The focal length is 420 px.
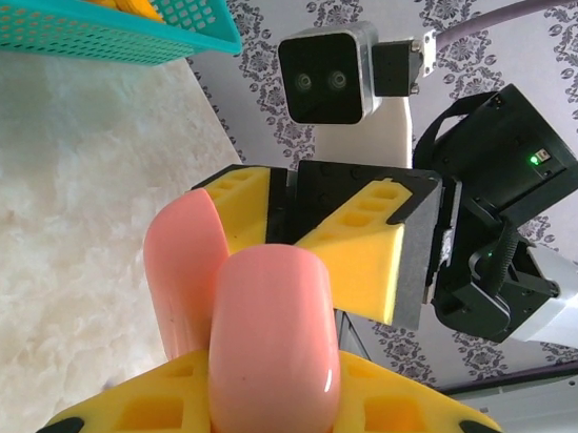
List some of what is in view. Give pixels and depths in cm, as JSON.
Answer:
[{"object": "case", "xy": [274, 348], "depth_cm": 5.8}]

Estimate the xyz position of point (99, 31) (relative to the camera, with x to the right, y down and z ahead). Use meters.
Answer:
(-0.145, -0.143, 0.311)

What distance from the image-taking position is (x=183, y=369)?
73 mm

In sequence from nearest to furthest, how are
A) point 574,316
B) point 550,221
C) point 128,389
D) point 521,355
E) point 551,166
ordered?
point 128,389, point 551,166, point 574,316, point 550,221, point 521,355

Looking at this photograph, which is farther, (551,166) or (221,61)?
(221,61)

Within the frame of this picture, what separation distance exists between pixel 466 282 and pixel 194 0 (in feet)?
1.397

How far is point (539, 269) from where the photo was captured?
29.1cm

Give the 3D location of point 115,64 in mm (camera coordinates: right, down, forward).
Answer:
(-184, -162, 431)

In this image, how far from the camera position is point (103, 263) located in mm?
325

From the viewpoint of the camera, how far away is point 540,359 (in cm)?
75.2

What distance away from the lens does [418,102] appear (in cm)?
62.5

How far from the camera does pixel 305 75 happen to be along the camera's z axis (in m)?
0.192

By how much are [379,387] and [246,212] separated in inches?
4.85

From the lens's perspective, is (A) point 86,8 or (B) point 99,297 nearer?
(A) point 86,8

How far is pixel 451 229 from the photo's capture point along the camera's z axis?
0.186 m

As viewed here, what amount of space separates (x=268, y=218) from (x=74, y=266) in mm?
183

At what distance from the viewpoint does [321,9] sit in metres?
0.599

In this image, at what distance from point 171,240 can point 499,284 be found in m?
0.240
